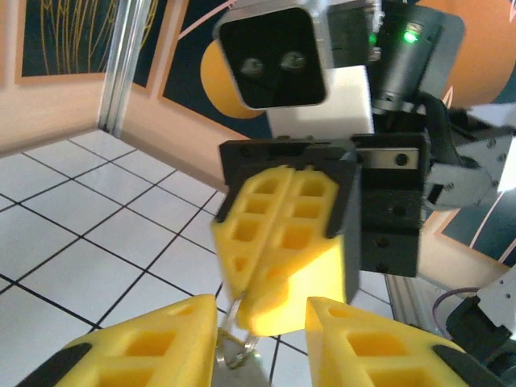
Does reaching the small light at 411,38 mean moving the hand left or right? Right.
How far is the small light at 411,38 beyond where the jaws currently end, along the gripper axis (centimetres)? About 13.3cm.
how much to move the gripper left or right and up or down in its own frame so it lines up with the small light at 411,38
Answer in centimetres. Right by 8.6cm, then up by 7.2cm.
